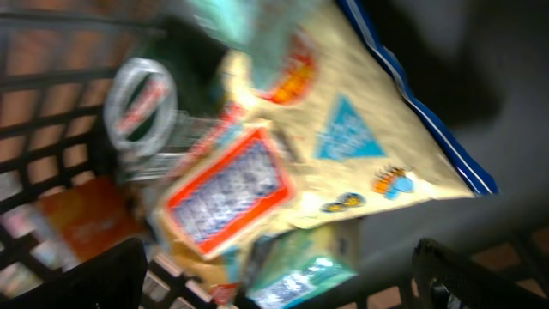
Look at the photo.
d_depth(pixel (523, 193), pixel (486, 31)) ... 0.9 inches
pixel (193, 153) depth from viewpoint ... 6.5 inches
pixel (69, 121) vs pixel (94, 54) nearer camera ... pixel (94, 54)
depth to pixel (227, 215) ... 6.5 inches
line length pixel (69, 121) to pixel (486, 31) ... 9.1 inches
depth reading for pixel (44, 241) ... 7.1 inches
pixel (94, 54) → pixel (44, 241) length ... 5.0 inches
